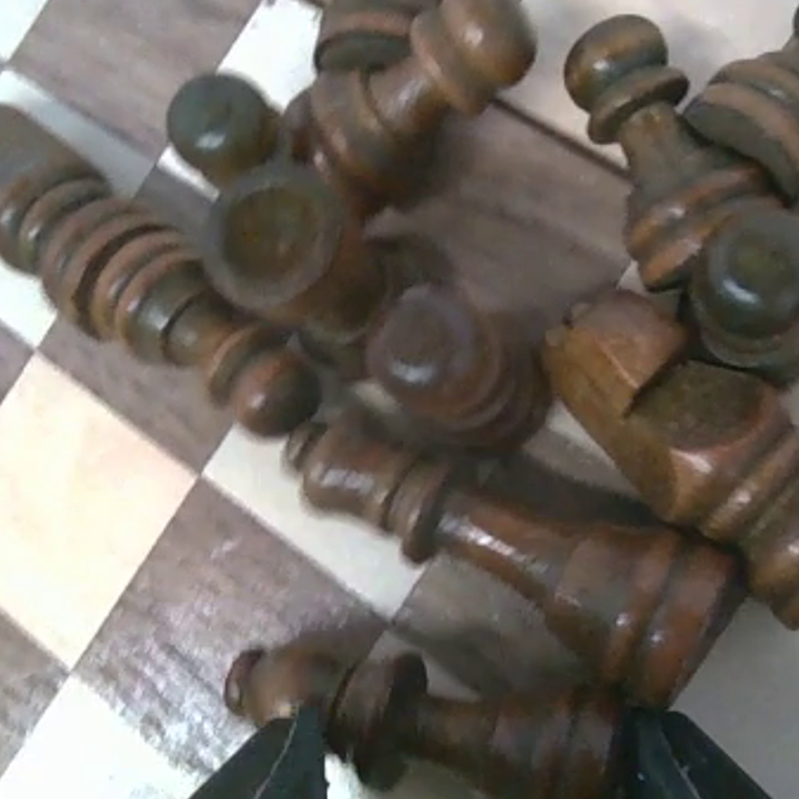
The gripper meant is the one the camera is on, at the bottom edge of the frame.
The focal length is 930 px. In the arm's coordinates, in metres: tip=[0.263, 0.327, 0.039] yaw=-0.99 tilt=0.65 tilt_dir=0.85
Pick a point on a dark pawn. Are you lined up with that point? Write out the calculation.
Dark pawn: at (769, 107)
Spot straight below the gripper: (477, 766)
Offset right in the image: about 0.032 m
Offset up in the image: about 0.064 m
Image right, in the arm's axes = (cos(yaw), sin(yaw)) = (cos(-0.99), sin(-0.99)) = (0.549, -0.836)
Image up, in the arm's axes = (-sin(yaw), cos(yaw)) = (0.836, 0.549)
Move = offset right * image right + offset up * image up = 0.032 * (0.549, -0.836) + 0.064 * (0.836, 0.549) = (0.071, 0.008) m
Target = tip + move = (0.263, 0.327) + (0.071, 0.008) = (0.334, 0.335) m
Distance to move = sqrt(0.071^2 + 0.008^2) = 0.071 m
Lined up (within 0.02 m)? 0.071 >= 0.02, so no
